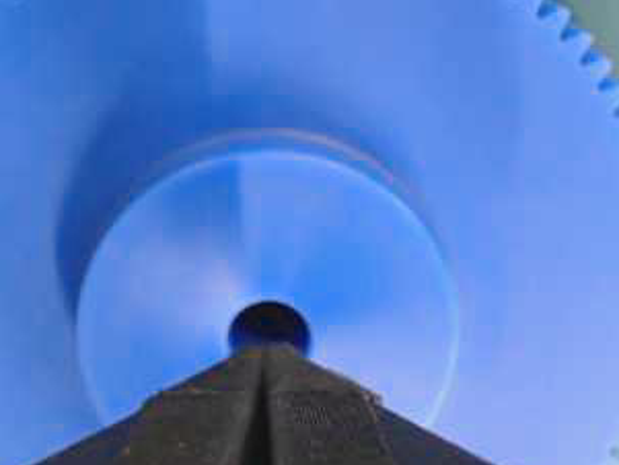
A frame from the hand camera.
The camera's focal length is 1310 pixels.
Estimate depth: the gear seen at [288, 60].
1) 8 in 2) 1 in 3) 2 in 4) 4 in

1

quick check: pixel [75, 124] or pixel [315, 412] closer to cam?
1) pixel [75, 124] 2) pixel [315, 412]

2

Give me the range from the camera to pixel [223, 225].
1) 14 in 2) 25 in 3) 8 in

3

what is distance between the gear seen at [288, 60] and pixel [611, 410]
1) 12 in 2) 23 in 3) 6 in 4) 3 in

4

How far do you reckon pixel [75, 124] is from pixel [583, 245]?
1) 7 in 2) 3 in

2

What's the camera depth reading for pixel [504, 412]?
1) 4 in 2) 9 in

2

